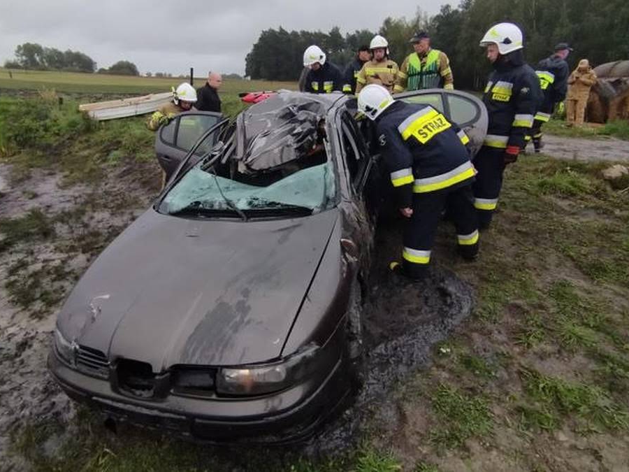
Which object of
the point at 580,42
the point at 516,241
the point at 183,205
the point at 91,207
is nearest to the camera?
the point at 183,205

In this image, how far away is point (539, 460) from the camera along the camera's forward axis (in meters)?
2.16

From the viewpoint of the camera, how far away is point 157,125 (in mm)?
5270

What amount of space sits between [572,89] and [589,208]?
24.3 ft

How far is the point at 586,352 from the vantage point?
2.88 meters

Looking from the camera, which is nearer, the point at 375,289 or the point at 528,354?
the point at 528,354

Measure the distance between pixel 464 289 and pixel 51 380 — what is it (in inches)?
114

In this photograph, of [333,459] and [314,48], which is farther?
[314,48]

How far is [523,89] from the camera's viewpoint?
3.82 m

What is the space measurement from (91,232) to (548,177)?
5690 mm

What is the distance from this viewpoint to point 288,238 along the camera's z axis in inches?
92.7

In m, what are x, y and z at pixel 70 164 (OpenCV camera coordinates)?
(-4.92, -1.44, 8.97)

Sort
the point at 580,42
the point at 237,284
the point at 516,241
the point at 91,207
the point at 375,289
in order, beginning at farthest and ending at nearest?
the point at 580,42 → the point at 91,207 → the point at 516,241 → the point at 375,289 → the point at 237,284

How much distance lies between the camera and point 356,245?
2505 mm

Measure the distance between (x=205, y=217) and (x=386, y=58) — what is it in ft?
15.3

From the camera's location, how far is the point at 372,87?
3463mm

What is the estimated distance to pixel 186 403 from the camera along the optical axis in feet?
5.78

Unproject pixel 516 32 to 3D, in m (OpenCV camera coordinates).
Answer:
(1.64, -1.67, 3.87)

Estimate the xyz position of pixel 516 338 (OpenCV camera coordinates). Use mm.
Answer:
(1281, 652, 3014)

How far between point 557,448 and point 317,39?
59046 millimetres

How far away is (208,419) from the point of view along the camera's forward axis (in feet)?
5.72

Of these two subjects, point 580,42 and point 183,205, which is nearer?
point 183,205

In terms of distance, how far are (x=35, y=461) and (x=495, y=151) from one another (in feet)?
12.9
